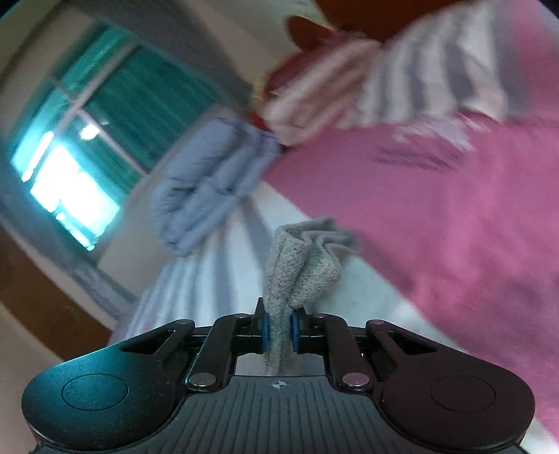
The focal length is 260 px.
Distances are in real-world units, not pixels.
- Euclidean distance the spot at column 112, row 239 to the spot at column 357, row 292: 1.84 meters
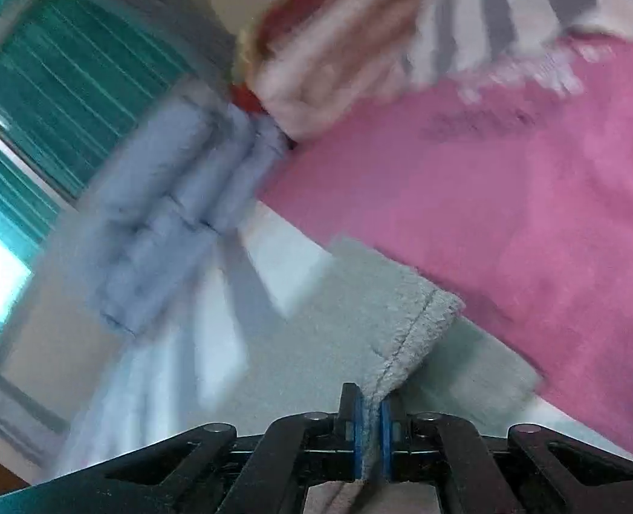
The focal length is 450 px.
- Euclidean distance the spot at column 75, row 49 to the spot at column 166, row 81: 0.44 meters
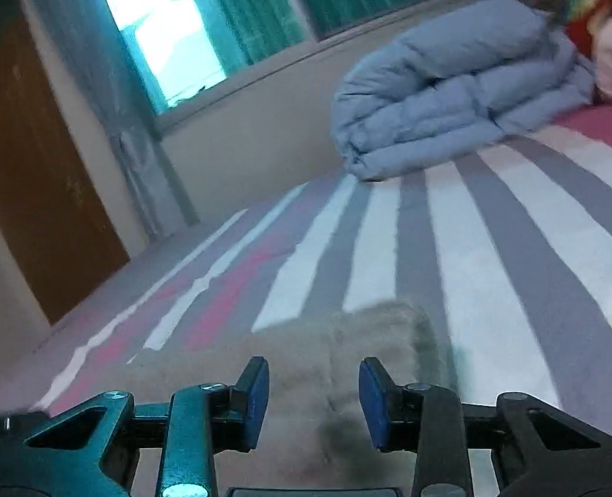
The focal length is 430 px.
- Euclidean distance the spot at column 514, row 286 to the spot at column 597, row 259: 0.07 meters
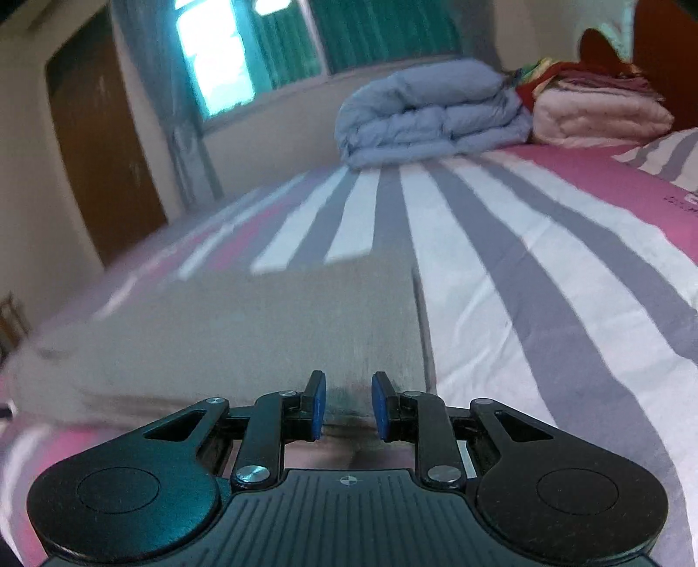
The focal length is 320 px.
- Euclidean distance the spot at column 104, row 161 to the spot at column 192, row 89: 0.80 meters
